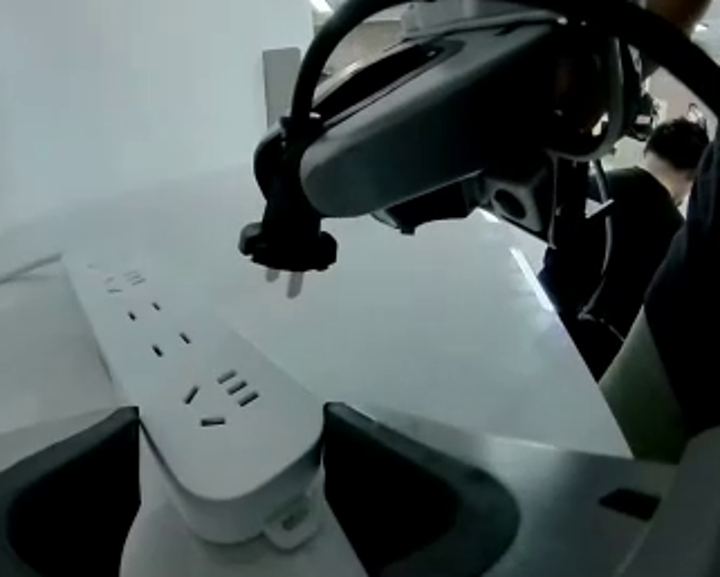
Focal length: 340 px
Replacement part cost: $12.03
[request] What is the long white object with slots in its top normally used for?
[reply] Supplying power to several devices
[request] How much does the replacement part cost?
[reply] $12.03
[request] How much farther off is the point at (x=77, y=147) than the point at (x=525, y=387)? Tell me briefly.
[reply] By about 16.2 centimetres.
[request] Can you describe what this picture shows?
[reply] A white power strip sits between two dark gripper jaws over a pale table, while another robotic gripper holds a dark plug with two prongs nearby and people in dark clothes are at the right.
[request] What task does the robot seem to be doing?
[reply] It seems to be plugging a two-prong plug into a power strip.
